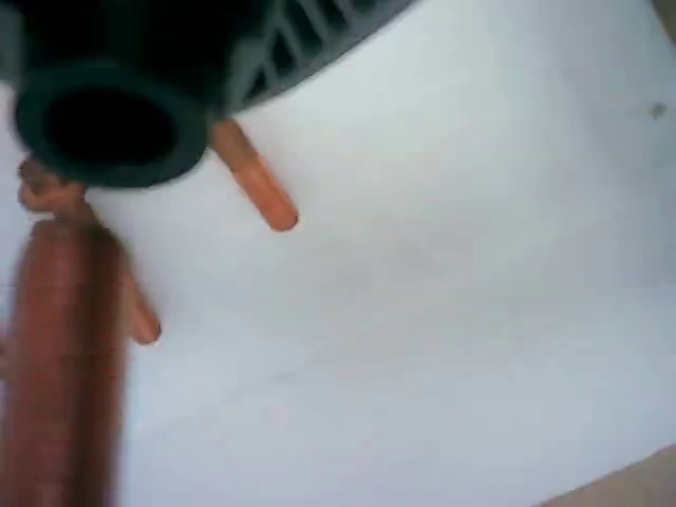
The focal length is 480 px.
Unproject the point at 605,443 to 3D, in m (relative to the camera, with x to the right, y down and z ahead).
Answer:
(0.128, 0.092, 0.224)

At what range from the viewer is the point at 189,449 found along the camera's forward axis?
25.0 cm

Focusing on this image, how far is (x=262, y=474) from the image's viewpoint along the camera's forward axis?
24.9 cm

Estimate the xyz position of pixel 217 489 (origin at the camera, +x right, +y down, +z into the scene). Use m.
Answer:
(-0.060, 0.127, 0.251)

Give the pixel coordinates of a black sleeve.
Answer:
(106, 121)

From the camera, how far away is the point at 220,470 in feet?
0.823

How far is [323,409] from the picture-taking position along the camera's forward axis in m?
0.248

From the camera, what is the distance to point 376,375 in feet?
0.805

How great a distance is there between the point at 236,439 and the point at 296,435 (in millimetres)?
32

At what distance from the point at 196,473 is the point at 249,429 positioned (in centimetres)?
3.6

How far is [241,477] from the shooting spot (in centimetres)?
25.0

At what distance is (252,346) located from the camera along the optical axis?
1.003ft

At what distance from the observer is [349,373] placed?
246mm

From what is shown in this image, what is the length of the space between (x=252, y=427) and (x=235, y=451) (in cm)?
1.6
